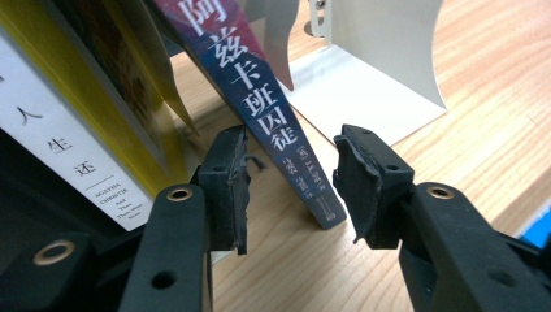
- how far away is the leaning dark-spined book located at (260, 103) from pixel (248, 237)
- It's about 11.1 cm.
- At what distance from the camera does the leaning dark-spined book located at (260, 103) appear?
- Maybe 8.1 cm.
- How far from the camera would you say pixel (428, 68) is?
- That's 20.3 cm.
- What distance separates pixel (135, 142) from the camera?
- 12.3 cm from the camera.
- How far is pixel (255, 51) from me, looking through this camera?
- 7.4 cm, roughly.
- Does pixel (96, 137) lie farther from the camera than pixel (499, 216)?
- no
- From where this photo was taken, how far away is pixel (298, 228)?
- Its depth is about 17.0 cm.
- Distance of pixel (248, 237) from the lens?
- 17.1 cm.
